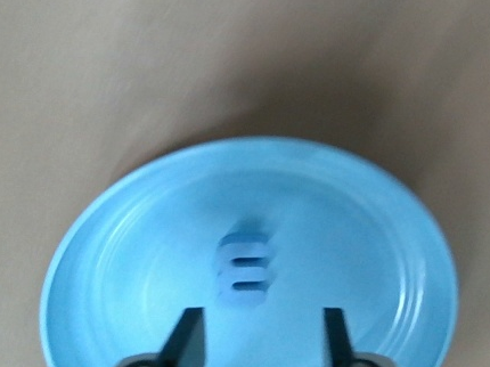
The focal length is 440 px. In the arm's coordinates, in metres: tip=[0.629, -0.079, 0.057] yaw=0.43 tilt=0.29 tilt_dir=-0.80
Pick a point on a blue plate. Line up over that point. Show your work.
Blue plate: pixel (262, 230)
Going straight down, the gripper lands at: (258, 255)
Error right in the picture ≈ 0.002 m
Error up in the picture ≈ 0.012 m
Picture right, in the arm's axes = (cos(yaw), sin(yaw)) = (cos(0.43), sin(0.43)) = (0.909, 0.417)
Picture up, in the arm's axes = (-sin(yaw), cos(yaw)) = (-0.417, 0.909)
Move = error right × picture right + error up × picture up = 0.002 × (0.909, 0.417) + 0.012 × (-0.417, 0.909) = (-0.003, 0.012) m
New position = tip + move = (0.629, -0.079) + (-0.003, 0.012) = (0.626, -0.067) m
Distance to move = √((-0.003)² + 0.012²) = 0.012 m
Lined up already (within 0.02 m)? 0.012 < 0.02, so yes
